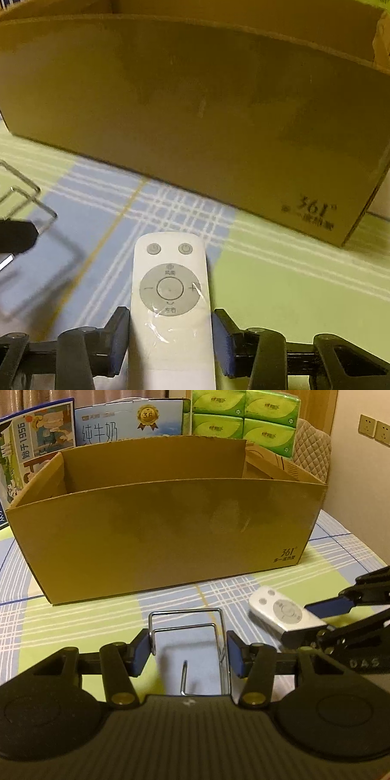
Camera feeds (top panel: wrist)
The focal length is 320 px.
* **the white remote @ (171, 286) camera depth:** 14.5 cm
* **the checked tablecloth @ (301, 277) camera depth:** 19.2 cm
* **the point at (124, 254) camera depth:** 20.2 cm
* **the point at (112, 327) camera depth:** 10.7 cm
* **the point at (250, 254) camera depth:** 20.4 cm
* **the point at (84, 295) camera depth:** 18.0 cm
